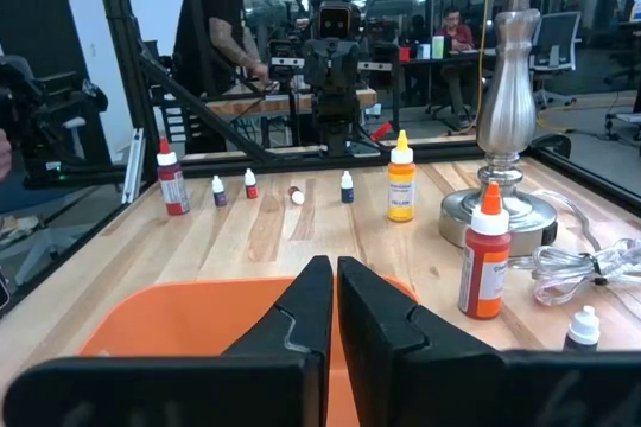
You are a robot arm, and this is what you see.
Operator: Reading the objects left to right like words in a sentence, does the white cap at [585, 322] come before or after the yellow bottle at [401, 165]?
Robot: after
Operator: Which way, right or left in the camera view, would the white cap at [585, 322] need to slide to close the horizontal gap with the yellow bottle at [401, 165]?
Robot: left
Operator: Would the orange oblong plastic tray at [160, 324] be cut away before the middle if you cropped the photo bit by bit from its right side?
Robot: no
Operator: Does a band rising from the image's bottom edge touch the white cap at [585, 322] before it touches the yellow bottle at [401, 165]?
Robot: yes
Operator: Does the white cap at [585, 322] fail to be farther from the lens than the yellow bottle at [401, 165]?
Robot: yes
